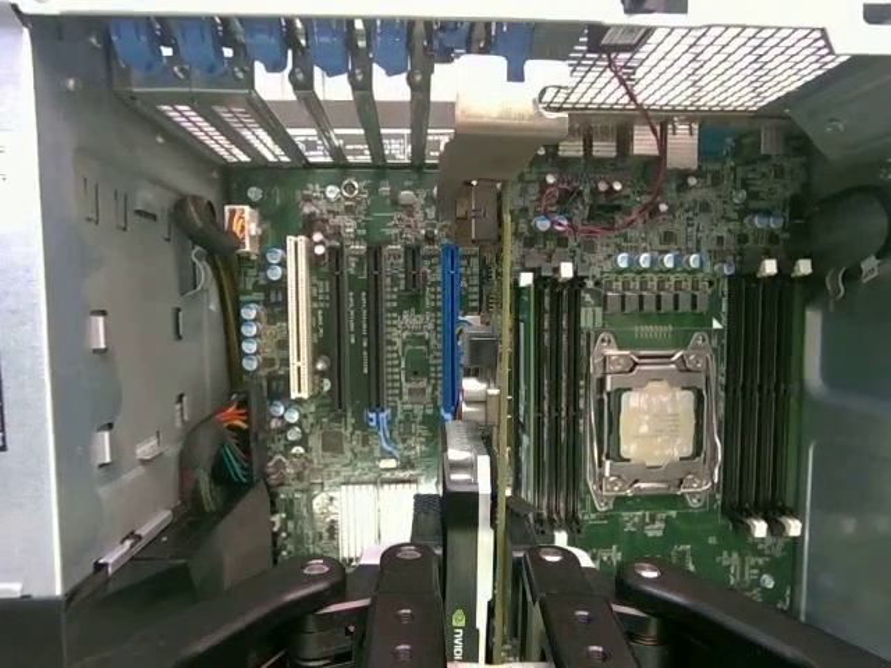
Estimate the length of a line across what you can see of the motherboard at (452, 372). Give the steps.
Physical size ≈ 31.0 cm
Endpoints: (248, 372), (795, 372)
Apparent size = 795 − 248 = 547 px
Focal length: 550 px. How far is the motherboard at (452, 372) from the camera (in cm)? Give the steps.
Depth = focal length × physical size / apparent size = 550 × 31.0 / 547 = 31.2 cm
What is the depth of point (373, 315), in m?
0.302
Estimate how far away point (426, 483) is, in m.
0.309
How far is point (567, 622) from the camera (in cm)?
8.2
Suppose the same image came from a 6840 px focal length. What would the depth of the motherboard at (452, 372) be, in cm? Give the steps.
Depth = focal length × physical size / apparent size = 6840 × 31.0 / 547 = 387.6 cm
